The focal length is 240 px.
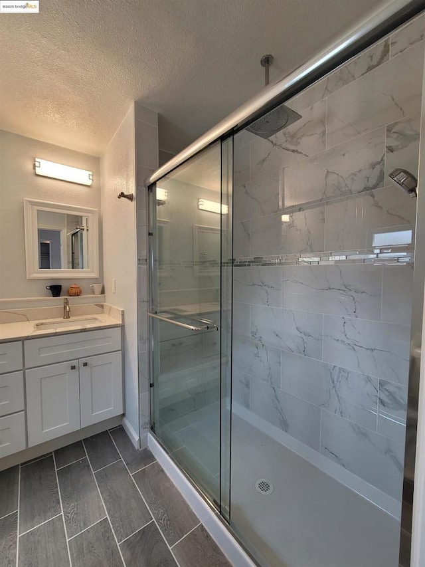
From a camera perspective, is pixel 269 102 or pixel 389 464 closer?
pixel 269 102

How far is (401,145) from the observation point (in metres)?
1.15

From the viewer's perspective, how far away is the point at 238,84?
150 centimetres

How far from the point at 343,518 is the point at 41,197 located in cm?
309

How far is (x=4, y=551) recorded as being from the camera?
1.10m

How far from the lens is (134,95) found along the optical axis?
1.58 meters

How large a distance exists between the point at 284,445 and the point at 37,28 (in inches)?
111

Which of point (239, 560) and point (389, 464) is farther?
point (389, 464)

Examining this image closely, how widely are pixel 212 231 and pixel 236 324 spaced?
1027 millimetres

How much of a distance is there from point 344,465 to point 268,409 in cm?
58

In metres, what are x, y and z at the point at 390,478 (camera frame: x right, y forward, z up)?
(0.94, 1.24, -1.03)

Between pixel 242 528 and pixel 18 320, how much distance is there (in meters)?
2.15

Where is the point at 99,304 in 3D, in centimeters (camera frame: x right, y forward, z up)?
(-112, 234, -20)

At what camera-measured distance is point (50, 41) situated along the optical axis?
1190mm

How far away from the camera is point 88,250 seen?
91.0 inches

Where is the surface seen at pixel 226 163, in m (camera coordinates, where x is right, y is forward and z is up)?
(0.07, 1.25, 0.63)

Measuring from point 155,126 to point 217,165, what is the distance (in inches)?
32.7

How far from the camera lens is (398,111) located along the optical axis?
114cm

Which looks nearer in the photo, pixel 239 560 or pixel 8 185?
pixel 239 560

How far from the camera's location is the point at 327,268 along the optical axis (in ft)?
4.83

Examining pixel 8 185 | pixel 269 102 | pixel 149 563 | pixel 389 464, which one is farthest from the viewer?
pixel 8 185

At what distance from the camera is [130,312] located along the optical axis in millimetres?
1844

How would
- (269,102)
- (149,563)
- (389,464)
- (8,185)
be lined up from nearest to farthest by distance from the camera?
1. (269,102)
2. (149,563)
3. (389,464)
4. (8,185)
